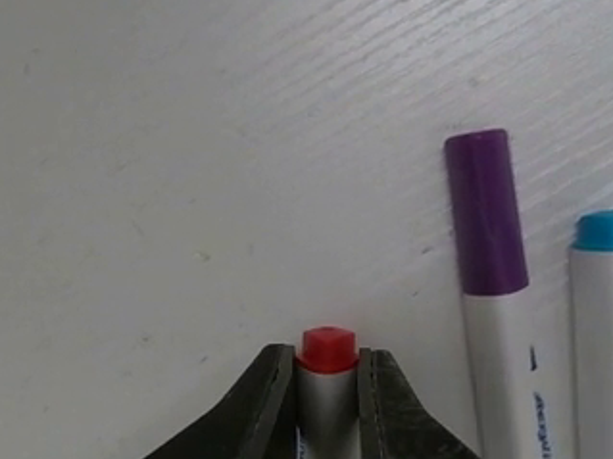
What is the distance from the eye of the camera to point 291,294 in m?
0.151

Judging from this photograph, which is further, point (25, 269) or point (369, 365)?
point (25, 269)

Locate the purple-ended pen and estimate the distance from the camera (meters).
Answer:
(487, 250), 0.138 meters

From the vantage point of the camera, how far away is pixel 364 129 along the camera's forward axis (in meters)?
0.147

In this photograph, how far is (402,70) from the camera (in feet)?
0.478

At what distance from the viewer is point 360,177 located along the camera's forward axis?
148 millimetres

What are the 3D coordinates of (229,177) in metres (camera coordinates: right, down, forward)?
(-0.015, -0.010, 0.152)

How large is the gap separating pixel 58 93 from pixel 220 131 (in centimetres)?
3.4

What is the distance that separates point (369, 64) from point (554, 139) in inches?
1.50

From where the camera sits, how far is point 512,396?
0.142 m

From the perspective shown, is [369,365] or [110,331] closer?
[369,365]

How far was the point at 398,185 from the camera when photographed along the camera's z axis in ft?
0.482

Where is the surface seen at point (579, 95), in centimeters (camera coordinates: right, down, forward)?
(5.2, -2.5, 14.1)

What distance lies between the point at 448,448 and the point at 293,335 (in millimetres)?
66

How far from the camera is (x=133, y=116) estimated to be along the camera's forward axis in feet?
0.507

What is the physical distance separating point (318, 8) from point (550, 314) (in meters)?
0.074

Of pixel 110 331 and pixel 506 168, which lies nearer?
pixel 506 168

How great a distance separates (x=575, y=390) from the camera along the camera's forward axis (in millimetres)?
144
